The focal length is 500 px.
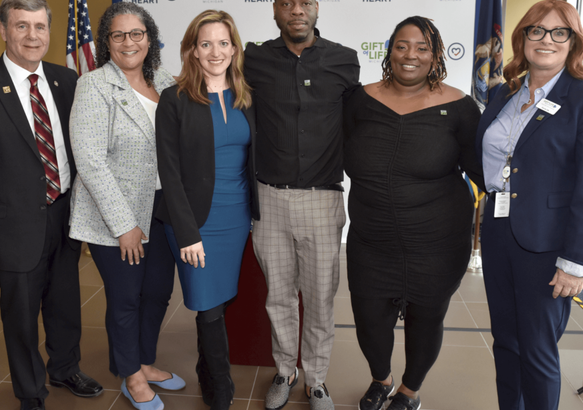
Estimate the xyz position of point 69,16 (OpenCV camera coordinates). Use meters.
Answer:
(-2.07, -1.76, 4.57)

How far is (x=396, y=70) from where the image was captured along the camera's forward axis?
6.64ft

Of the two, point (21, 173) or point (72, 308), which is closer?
point (21, 173)

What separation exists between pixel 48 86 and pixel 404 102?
1557 millimetres

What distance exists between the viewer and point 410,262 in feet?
6.93

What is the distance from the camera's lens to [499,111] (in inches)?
74.7

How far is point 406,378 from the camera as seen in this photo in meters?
2.36

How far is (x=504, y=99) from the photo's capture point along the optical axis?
6.24 feet

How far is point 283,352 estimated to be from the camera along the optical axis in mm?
2401

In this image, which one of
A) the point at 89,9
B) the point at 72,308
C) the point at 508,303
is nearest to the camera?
the point at 508,303

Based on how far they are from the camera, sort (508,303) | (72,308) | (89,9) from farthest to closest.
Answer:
(89,9) > (72,308) > (508,303)

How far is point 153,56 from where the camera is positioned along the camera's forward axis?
223 centimetres

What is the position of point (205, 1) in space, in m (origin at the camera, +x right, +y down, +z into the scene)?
(-0.81, -1.91, 4.62)

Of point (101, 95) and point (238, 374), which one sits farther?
point (238, 374)

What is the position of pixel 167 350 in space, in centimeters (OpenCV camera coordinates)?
(-74, 87, 298)

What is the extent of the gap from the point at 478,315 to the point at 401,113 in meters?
2.02

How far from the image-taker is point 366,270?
2195 mm

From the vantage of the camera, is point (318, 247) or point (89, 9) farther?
point (89, 9)

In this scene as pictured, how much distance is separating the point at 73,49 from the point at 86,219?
313 centimetres

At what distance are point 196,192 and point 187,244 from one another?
0.70 ft

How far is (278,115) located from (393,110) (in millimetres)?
480

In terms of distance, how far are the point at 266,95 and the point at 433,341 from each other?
131cm

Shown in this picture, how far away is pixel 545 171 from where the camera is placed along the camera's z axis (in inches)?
68.2
